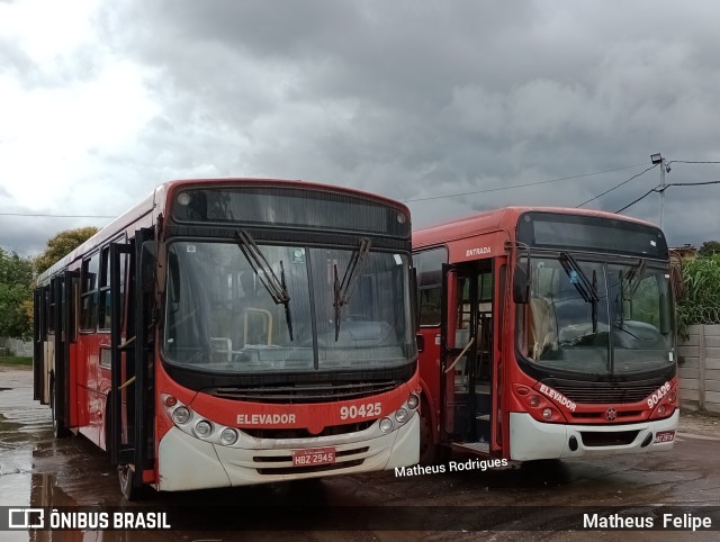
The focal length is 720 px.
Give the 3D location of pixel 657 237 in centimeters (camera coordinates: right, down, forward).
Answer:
(351, -39, 852)

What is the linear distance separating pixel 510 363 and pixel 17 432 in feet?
30.1

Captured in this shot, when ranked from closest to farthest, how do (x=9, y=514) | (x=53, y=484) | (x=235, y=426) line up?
1. (x=235, y=426)
2. (x=9, y=514)
3. (x=53, y=484)

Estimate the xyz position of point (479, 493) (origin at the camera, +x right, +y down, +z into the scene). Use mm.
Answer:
(1311, 2431, 7902)

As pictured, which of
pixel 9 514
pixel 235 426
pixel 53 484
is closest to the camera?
pixel 235 426

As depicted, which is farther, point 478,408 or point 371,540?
point 478,408

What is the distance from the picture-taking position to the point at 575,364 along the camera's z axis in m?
7.60

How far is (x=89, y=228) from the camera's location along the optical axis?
119ft

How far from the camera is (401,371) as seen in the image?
6504 millimetres

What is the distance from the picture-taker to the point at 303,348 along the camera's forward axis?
599 cm

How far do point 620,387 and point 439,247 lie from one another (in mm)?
2734

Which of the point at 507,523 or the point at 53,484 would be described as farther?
the point at 53,484

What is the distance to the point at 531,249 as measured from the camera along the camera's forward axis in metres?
7.68

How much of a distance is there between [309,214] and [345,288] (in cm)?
73

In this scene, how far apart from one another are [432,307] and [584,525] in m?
3.31

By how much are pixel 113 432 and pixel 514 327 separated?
4060 mm

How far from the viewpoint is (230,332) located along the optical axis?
19.0 feet

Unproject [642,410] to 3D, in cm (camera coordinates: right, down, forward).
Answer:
(309, 153, 789)

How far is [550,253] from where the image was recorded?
774cm

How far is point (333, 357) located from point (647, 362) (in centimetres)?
393

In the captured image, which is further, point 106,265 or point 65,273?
point 65,273

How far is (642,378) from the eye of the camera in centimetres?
789

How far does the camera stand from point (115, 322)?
6.55m
